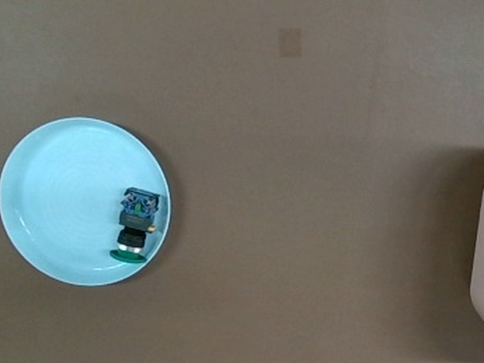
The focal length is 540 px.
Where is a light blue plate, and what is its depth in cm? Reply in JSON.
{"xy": [67, 177], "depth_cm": 59.5}
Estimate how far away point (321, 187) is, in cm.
60.7
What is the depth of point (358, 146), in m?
0.60
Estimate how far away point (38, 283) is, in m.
0.62
